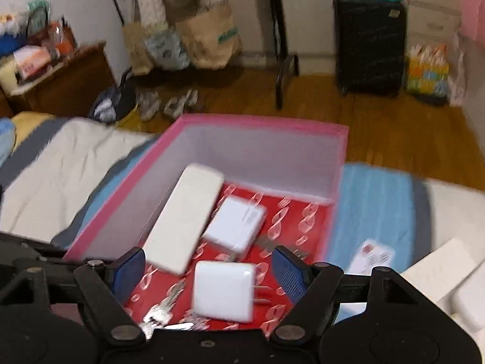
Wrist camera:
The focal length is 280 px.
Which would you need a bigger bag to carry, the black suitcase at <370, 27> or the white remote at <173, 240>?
the black suitcase
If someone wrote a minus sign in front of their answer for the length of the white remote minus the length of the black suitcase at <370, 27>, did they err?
no
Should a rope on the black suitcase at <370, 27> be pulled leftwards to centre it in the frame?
yes
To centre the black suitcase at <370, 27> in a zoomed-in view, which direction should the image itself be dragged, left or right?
left
